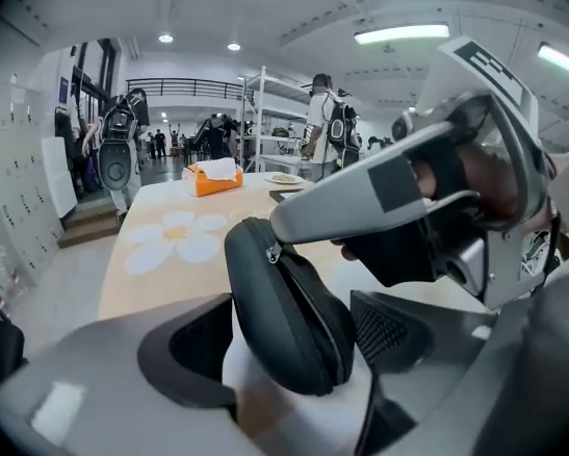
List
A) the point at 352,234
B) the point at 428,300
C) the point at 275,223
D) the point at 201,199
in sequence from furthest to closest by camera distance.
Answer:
the point at 201,199
the point at 428,300
the point at 275,223
the point at 352,234

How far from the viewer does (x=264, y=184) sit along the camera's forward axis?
0.513 metres

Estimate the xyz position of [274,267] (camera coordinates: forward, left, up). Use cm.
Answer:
(9.8, 0.7, -2.5)

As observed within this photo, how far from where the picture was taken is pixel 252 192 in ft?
1.430

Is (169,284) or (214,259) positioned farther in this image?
(214,259)

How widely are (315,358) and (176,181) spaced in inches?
24.72

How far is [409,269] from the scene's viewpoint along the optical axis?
9.3cm

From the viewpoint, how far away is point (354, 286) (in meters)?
0.169

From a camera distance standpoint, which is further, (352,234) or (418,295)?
(418,295)

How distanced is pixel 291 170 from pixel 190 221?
1.528m

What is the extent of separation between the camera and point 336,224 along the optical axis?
0.068 m

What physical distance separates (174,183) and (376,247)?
23.74 inches

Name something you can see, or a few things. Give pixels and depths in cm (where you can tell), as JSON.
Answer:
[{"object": "black glasses case", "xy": [286, 308]}, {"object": "table", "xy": [161, 250], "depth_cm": 19.5}]

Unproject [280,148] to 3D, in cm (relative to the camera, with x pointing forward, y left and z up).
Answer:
(305.2, 9.7, 166.9)

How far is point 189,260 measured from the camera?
18.6cm

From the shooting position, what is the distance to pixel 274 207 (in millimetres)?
352

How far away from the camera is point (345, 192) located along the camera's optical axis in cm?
6.4

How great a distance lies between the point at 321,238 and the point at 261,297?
50 mm
